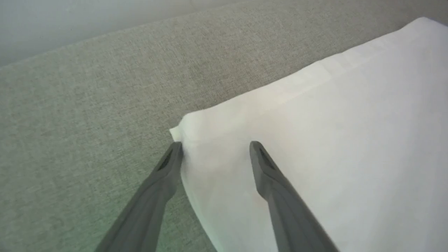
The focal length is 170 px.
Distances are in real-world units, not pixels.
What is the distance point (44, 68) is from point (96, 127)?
0.211ft

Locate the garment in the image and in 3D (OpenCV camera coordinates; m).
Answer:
(314, 140), at (0.072, 0.015, 0.135)

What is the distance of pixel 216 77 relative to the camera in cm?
14.3

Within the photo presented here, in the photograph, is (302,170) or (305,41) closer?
(302,170)

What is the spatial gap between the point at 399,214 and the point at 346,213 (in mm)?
53

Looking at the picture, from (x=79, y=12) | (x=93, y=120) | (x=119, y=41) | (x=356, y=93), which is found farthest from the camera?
(x=79, y=12)

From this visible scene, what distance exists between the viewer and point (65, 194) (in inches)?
3.82

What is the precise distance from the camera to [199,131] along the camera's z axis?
119mm

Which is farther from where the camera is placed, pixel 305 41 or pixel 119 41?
pixel 305 41

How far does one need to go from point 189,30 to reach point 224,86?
2.44 inches

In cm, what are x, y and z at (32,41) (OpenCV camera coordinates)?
(-21.8, -9.0, 18.4)

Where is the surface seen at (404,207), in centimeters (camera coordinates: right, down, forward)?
(14.7, 7.0, 13.0)

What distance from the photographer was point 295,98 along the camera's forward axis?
145 mm

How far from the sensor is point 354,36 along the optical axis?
0.193m

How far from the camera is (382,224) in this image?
0.120 meters

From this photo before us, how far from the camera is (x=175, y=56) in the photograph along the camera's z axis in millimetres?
143

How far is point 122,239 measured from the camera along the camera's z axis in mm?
51

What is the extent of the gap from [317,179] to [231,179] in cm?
6.5
